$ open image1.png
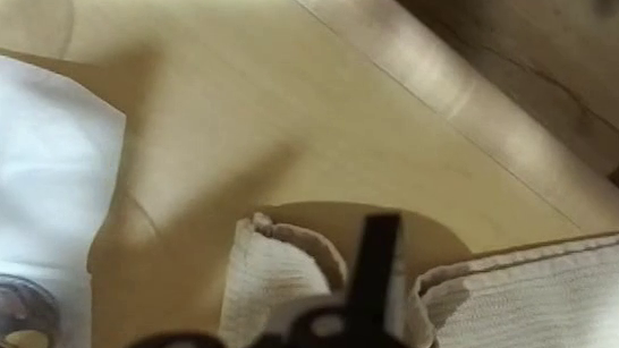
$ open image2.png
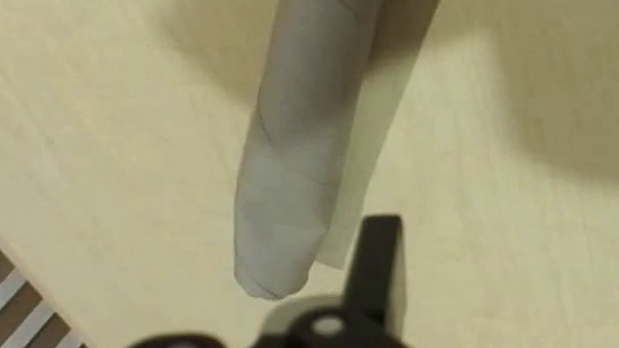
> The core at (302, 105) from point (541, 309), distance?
20.5 centimetres
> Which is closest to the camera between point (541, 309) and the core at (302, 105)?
the core at (302, 105)
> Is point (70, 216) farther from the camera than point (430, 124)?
yes
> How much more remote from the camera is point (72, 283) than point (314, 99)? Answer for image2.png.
29.9 centimetres
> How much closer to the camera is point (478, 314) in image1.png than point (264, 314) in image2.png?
13.8 centimetres
